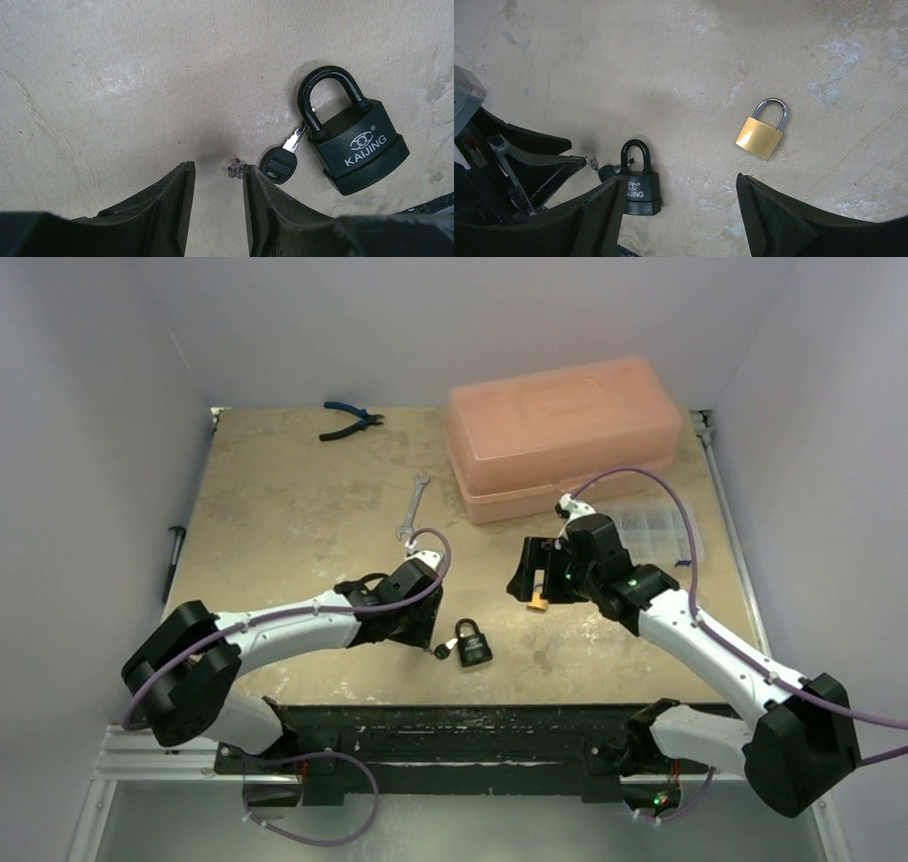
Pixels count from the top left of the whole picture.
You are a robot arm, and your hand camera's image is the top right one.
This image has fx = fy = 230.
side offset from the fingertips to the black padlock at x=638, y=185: Left: 5.2cm.
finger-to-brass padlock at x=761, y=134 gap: 10.8cm.
